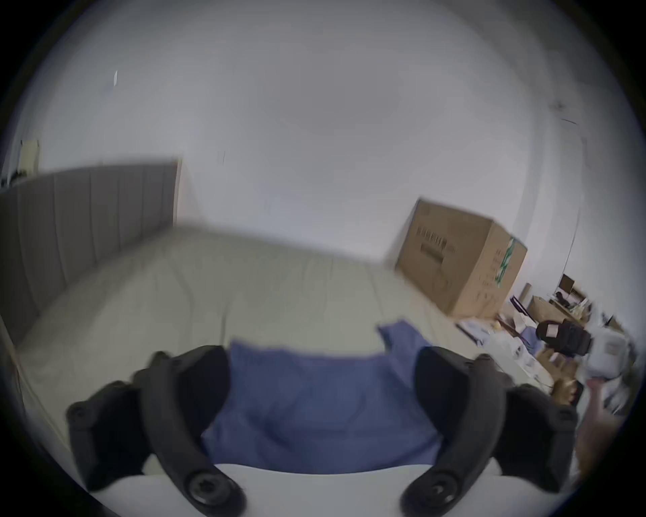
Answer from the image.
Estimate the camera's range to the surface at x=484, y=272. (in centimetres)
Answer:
It's roughly 69.5 cm from the lens.
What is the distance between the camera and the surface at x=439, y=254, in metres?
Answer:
Looks like 0.889 m.
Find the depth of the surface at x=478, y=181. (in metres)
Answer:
Depth: 1.121 m.
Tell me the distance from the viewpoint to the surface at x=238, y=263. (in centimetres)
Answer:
I'd say 67.8 cm.
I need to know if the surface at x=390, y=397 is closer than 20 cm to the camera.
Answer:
no
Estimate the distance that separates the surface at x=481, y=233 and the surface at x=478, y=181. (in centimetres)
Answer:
I get 89.7 cm.
